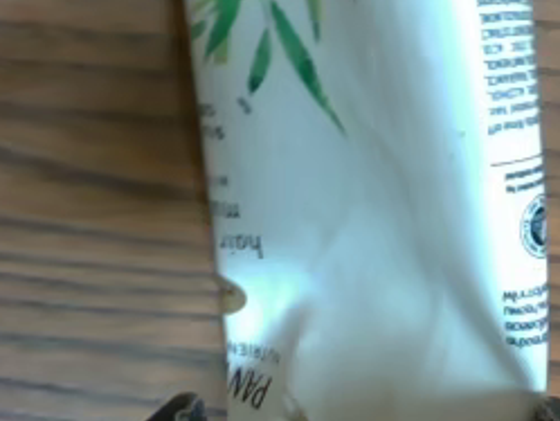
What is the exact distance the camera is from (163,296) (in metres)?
0.14

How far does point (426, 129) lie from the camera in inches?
3.49

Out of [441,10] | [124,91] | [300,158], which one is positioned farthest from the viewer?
[124,91]

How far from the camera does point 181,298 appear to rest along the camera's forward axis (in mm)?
140

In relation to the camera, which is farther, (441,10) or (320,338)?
(320,338)

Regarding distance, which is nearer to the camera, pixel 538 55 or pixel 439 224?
pixel 439 224

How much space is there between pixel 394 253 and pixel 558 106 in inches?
2.47

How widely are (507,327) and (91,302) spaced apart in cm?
7.9

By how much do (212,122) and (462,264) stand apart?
0.167 ft

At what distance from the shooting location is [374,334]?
0.10 m

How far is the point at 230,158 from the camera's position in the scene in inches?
4.72

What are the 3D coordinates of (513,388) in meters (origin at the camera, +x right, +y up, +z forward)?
(0.030, -0.023, 0.091)

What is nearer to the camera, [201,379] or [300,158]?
[300,158]

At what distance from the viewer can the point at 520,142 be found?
3.39 inches

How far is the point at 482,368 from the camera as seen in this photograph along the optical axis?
9.2cm

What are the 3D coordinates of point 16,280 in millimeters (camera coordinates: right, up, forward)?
(-46, -12, 136)

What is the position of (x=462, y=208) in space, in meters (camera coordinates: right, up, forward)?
(0.023, 0.000, 0.088)

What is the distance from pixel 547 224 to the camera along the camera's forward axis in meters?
0.14

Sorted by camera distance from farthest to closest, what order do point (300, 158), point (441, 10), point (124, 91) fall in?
point (124, 91) > point (300, 158) > point (441, 10)

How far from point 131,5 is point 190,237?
0.139 feet

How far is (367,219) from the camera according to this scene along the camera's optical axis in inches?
3.93
